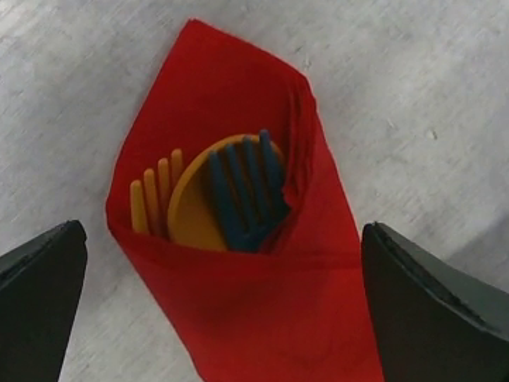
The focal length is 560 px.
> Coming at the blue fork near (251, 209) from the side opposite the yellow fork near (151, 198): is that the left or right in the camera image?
right
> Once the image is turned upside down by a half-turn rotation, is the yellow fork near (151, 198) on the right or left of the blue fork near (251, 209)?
right
